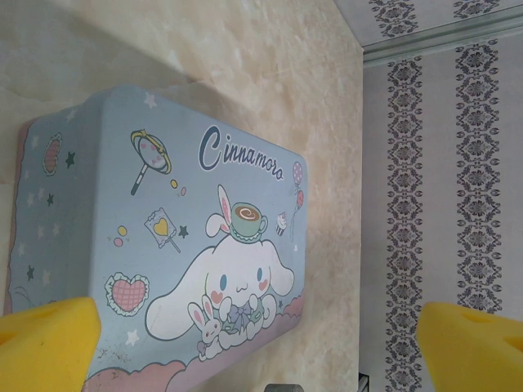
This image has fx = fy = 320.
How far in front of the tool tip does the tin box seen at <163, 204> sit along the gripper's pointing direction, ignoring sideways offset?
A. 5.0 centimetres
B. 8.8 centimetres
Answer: A
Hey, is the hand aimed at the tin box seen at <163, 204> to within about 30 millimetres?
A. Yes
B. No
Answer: B
